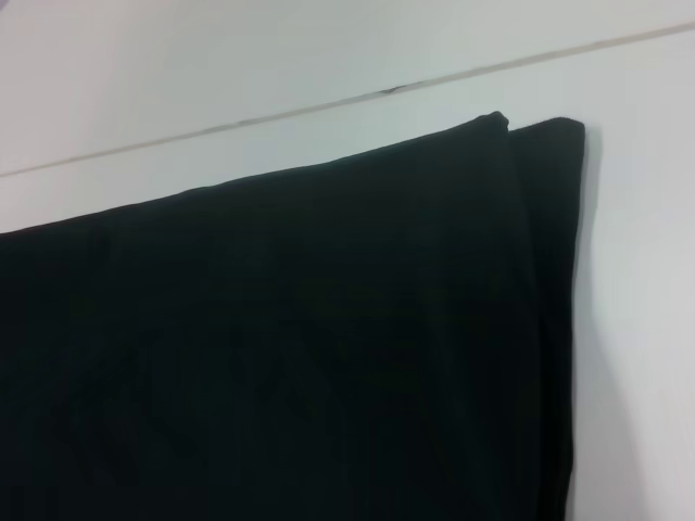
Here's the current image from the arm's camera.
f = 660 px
Query: Tell which is farther away: the white table at (642,327) or the surface at (153,59). Format: JSON
Result: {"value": "surface at (153,59)"}
Query: Please report how much more distance separates the camera from the surface at (308,190) than from the surface at (442,388). (Unit: millimetres) Format: JSON
Result: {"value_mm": 111}
Query: What's the depth to the surface at (32,379), in millimetres? Format: JSON
Result: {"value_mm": 384}
Query: Camera-to-surface at (528,75) range, in millimetres? Format: JSON
Result: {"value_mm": 352}
Query: Depth estimate for the surface at (426,169), please. (Unit: millimetres) Format: JSON
Result: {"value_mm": 332}
